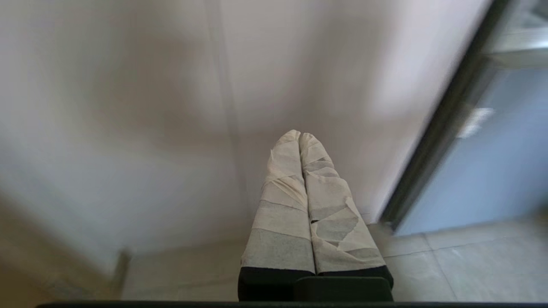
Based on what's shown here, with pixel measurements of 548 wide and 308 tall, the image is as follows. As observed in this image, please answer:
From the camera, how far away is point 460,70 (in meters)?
0.66

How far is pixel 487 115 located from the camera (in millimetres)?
660

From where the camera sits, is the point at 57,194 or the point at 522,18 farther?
the point at 57,194

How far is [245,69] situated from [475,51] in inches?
19.96

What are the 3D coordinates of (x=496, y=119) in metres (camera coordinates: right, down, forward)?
(0.545, -0.086, 0.676)

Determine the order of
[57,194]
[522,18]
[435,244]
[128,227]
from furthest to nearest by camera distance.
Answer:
[435,244] → [128,227] → [57,194] → [522,18]

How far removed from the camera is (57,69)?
0.50 m

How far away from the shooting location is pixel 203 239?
3.401ft

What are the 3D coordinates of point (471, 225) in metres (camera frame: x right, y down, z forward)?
(0.838, 0.298, 1.169)

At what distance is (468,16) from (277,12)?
38.8cm

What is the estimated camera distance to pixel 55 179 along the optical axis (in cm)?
67.9

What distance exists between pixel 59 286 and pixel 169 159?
42.1 cm

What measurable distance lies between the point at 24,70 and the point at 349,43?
1.919 feet

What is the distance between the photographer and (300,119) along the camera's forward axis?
26.88 inches

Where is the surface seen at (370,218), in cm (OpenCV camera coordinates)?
(39.9, 25.6, 113.2)

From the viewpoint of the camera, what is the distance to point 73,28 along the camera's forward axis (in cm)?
45.3

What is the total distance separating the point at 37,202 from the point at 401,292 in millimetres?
1146

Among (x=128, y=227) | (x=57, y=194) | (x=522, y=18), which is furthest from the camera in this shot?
(x=128, y=227)

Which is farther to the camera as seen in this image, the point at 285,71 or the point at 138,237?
the point at 138,237

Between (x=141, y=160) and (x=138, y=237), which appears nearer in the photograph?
(x=141, y=160)

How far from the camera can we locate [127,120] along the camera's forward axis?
598 millimetres

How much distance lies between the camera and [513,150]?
30.95 inches

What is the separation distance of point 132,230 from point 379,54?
0.88 meters
